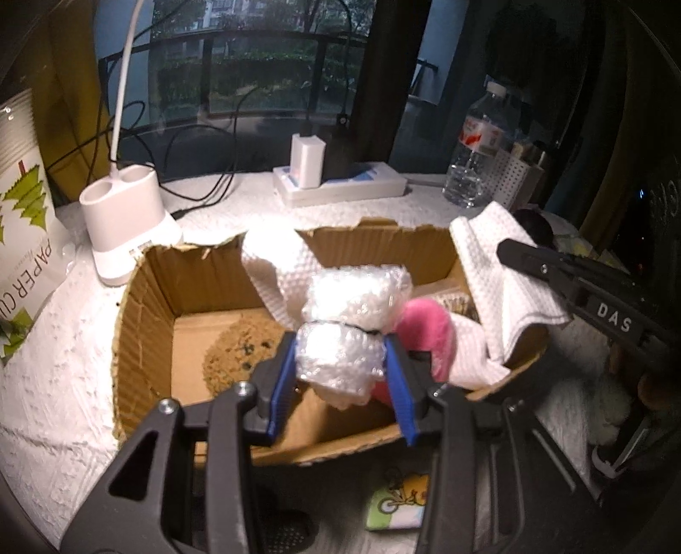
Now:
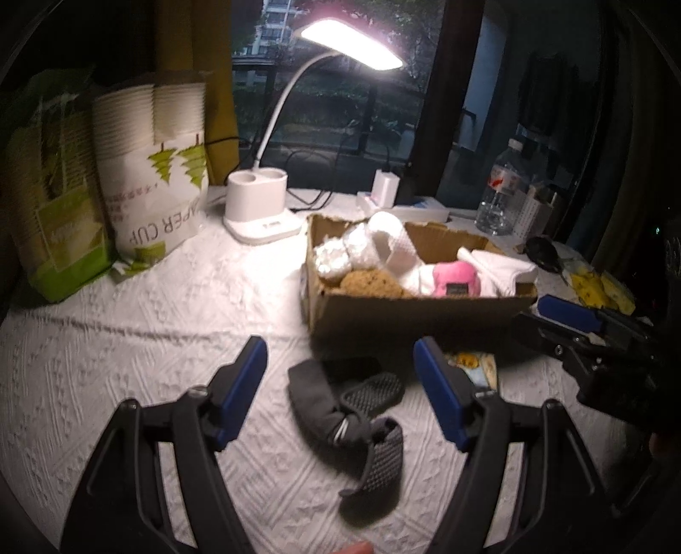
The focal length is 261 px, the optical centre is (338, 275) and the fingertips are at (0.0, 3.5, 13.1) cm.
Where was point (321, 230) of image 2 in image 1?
[171, 268]
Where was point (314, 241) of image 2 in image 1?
[164, 289]
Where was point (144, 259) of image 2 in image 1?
[18, 329]
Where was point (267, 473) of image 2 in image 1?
out of view
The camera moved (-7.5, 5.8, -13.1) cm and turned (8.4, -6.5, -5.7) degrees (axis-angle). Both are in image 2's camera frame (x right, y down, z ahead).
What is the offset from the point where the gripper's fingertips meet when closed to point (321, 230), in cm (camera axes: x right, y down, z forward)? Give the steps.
Same point in image 1: (171, 268)
Lens distortion: too large to triangulate
Estimated depth ≈ 28.8 cm
Right of the camera = (x - centre x) · depth / focal length = (321 - 338) · 28.8 / 261 = -1.9 cm
Down from the camera = (y - centre y) · depth / focal length = (230 - 275) · 28.8 / 261 = -5.0 cm
From the fingertips = (right, down, depth) - fingertips = (-1.9, -5.0, 28.8) - (0.0, 3.5, 13.1) = (-1.9, -8.5, 15.7) cm
Between the fingers? no
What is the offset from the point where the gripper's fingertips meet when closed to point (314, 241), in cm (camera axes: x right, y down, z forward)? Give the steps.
Same point in image 1: (164, 289)
Lens distortion: too large to triangulate
Estimated depth ≈ 29.3 cm
Right of the camera = (x - centre x) · depth / focal length = (314 - 338) · 29.3 / 261 = -2.7 cm
Down from the camera = (y - centre y) · depth / focal length = (241 - 275) · 29.3 / 261 = -3.8 cm
From the fingertips = (right, down, depth) - fingertips = (-2.7, -3.8, 29.3) - (0.0, 3.5, 13.1) = (-2.7, -7.3, 16.2) cm
Between the fingers? no
